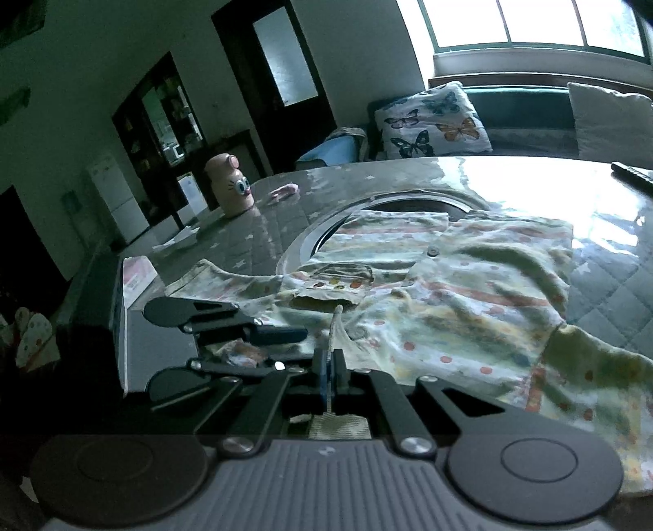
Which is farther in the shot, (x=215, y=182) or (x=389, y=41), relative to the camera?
(x=389, y=41)

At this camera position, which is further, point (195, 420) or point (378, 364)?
point (378, 364)

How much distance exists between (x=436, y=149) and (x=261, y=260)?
1.403 m

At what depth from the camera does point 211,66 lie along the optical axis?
2.385m

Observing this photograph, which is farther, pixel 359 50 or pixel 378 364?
pixel 359 50

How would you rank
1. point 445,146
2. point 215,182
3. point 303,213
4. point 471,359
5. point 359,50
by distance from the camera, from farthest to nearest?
point 359,50, point 445,146, point 215,182, point 303,213, point 471,359

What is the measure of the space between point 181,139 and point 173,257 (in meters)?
3.696

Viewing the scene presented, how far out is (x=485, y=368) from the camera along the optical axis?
0.660 ft

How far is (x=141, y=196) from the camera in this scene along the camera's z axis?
427.1cm

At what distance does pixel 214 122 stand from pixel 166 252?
290.3cm

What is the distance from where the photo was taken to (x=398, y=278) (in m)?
0.325

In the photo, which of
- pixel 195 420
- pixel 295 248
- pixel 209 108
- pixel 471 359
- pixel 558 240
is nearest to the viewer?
pixel 195 420

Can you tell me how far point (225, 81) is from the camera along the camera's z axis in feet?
8.064

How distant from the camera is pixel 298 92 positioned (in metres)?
2.526

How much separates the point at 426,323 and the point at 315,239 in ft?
0.862

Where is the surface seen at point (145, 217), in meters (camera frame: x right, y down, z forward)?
(-3.090, -1.093, 4.391)

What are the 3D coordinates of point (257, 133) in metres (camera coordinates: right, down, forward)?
(-0.701, -1.491, 2.720)

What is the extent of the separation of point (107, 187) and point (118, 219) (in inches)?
22.01

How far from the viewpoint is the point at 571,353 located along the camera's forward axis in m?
0.170

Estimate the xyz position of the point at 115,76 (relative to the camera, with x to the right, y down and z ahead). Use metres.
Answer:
(-3.196, -3.093, 2.901)

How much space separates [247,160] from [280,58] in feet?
3.824

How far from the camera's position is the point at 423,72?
1.668m

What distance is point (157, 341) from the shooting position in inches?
7.76
